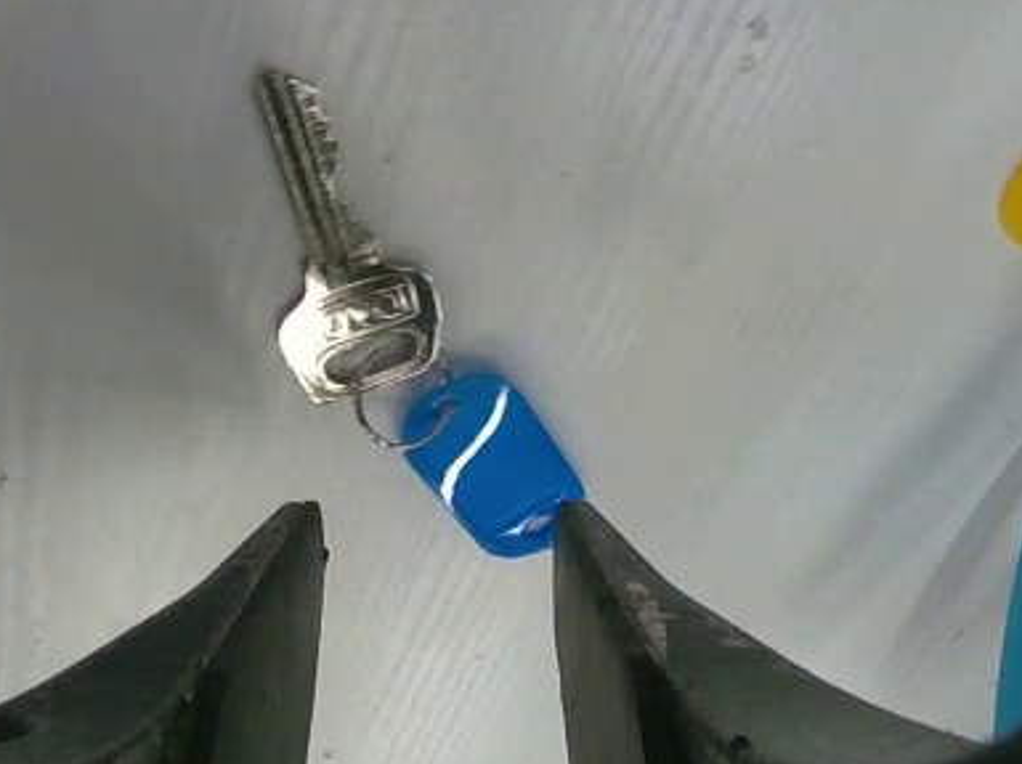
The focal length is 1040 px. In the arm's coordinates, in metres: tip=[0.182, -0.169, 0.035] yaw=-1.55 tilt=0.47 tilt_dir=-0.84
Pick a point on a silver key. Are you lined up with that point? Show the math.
Silver key: at (365, 327)
Where the gripper would land: (375, 425)
Error right in the image ≈ -0.002 m
Error up in the image ≈ 0.020 m
Image right, in the arm's axes = (cos(yaw), sin(yaw)) = (cos(-1.55), sin(-1.55)) = (0.021, -1.000)
Image up, in the arm's axes = (-sin(yaw), cos(yaw)) = (1.000, 0.021)
Move = error right × image right + error up × image up = -0.002 × (0.021, -1.000) + 0.020 × (1.000, 0.021) = (0.020, 0.002) m
New position = tip + move = (0.182, -0.169) + (0.020, 0.002) = (0.202, -0.167) m
Length of the move = √(0.020² + 0.002²) = 0.02010 m
Lined up (within 0.02 m)? 0.02010 ≥ 0.02, so no
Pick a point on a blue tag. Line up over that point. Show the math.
Blue tag: at (495, 465)
Where the gripper would land: (375, 425)
Error right in the image ≈ 0.020 m
Error up in the image ≈ -0.009 m
Image right, in the arm's axes = (cos(yaw), sin(yaw)) = (cos(-1.55), sin(-1.55)) = (0.021, -1.000)
Image up, in the arm's axes = (-sin(yaw), cos(yaw)) = (1.000, 0.021)
Move = error right × image right + error up × image up = 0.020 × (0.021, -1.000) + (-0.009) × (1.000, 0.021) = (-0.009, -0.020) m
New position = tip + move = (0.182, -0.169) + (-0.009, -0.020) = (0.173, -0.189) m
Length of the move = √((-0.009)² + (-0.020)²) = 0.022 m
Lined up before the move (within 0.02 m)? 0.022 ≥ 0.02, so no
